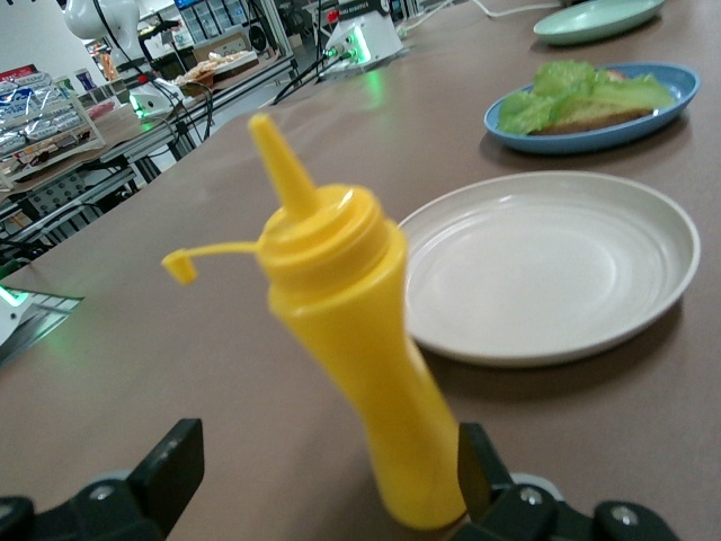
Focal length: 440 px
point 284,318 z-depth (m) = 0.121
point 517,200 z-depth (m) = 0.356
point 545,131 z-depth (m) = 0.433
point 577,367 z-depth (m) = 0.228
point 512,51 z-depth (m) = 0.799
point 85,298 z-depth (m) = 0.500
